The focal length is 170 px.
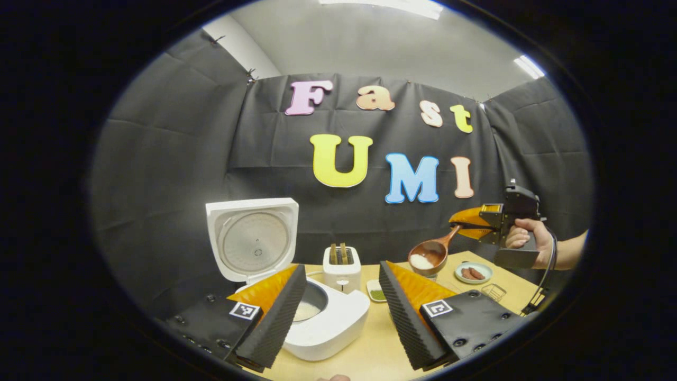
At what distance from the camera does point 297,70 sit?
72.96 inches

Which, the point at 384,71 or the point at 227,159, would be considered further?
the point at 384,71

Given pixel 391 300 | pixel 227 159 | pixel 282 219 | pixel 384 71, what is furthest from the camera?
pixel 384 71

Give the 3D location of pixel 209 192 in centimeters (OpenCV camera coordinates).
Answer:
(-69.1, -0.9, 71.3)

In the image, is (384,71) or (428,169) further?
(384,71)

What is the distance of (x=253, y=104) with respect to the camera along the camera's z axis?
0.879 meters

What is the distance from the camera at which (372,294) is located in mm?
557

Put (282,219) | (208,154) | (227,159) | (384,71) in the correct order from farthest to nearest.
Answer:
(384,71) > (227,159) > (208,154) > (282,219)

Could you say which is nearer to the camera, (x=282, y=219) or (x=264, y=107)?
(x=282, y=219)

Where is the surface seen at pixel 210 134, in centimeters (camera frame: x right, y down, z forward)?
(-70.5, -37.9, 68.0)

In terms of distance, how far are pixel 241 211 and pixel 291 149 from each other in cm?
65.8

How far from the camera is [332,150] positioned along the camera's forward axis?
912 mm

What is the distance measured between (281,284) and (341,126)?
3.205 feet

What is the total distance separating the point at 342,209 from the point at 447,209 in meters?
0.663

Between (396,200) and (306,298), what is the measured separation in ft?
2.383

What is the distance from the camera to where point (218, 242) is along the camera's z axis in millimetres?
299

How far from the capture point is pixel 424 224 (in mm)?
912

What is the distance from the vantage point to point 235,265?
345 mm

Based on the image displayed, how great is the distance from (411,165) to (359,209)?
16.77 inches

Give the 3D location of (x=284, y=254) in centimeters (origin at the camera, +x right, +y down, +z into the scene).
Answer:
(-17.2, 21.7, 49.0)

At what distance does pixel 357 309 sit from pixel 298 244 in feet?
2.173

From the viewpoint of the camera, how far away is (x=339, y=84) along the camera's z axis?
0.922m

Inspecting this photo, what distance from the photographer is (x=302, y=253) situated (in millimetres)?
901
